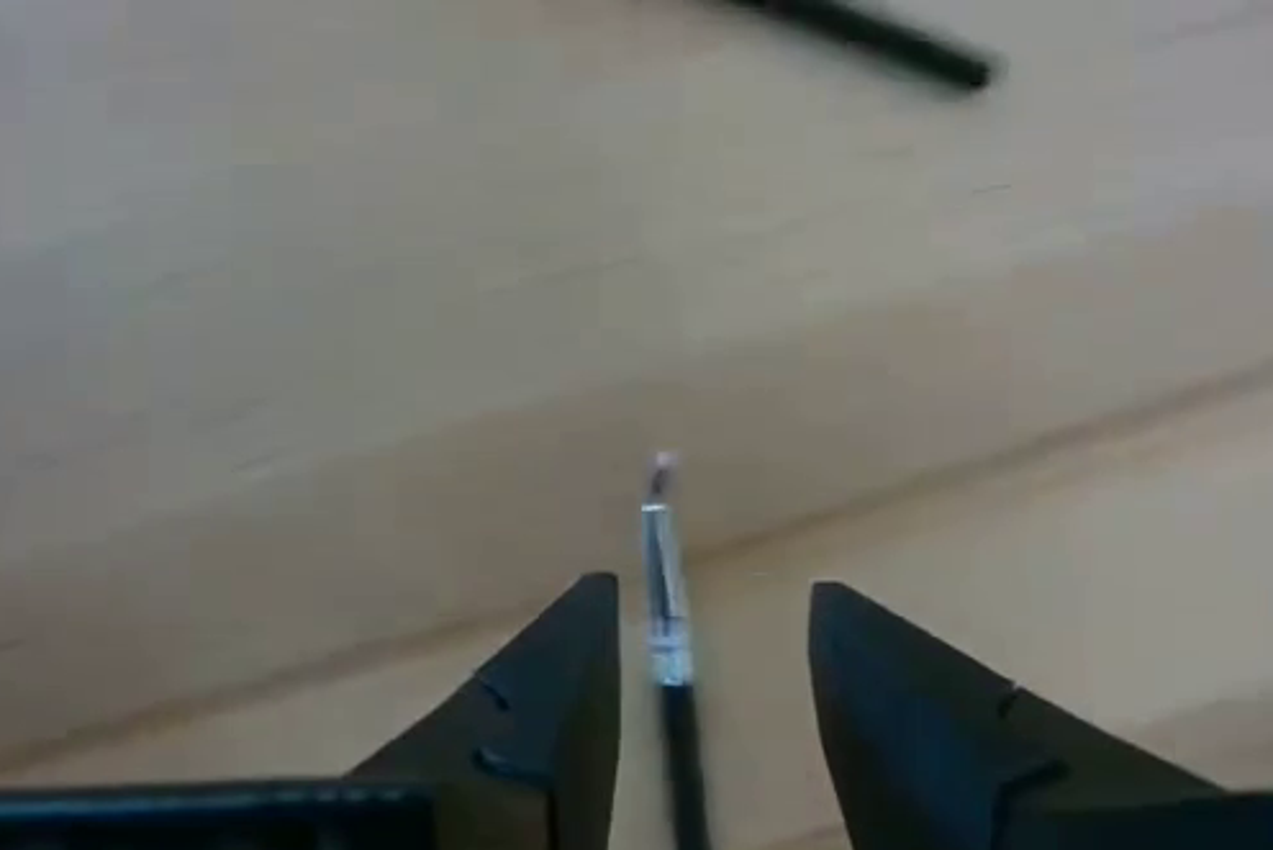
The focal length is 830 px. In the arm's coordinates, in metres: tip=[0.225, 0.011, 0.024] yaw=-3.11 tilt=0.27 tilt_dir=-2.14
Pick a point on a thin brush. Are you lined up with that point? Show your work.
Thin brush: pixel (660, 579)
Going straight down, the gripper lands at: (690, 571)
Gap right in the picture ≈ -0.005 m
Gap up in the picture ≈ -0.001 m
Picture right, in the arm's axes = (cos(yaw), sin(yaw)) = (cos(-3.11), sin(-3.11)) = (-1.000, -0.032)
Picture up, in the arm's axes = (-sin(yaw), cos(yaw)) = (0.032, -1.000)
Move = gap right · picture right + gap up · picture up = -0.005 · (-1.000, -0.032) + (-0.001) · (0.032, -1.000) = (0.005, 0.001) m
Target = tip + move = (0.225, 0.011) + (0.005, 0.001) = (0.230, 0.012) m
Distance to move = √(0.005² + 0.001²) = 0.005 m
Lined up (within 0.02 m)? 0.005 < 0.02, so yes
